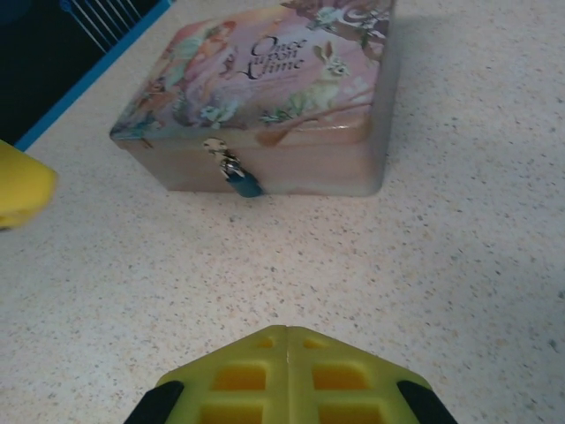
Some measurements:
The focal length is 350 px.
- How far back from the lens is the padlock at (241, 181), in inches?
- 11.9 inches
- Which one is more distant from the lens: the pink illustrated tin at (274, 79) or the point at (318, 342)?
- the pink illustrated tin at (274, 79)
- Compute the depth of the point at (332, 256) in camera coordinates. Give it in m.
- 0.275 metres
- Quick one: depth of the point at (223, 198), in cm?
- 35.0 centimetres
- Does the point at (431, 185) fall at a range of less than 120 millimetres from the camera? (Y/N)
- N
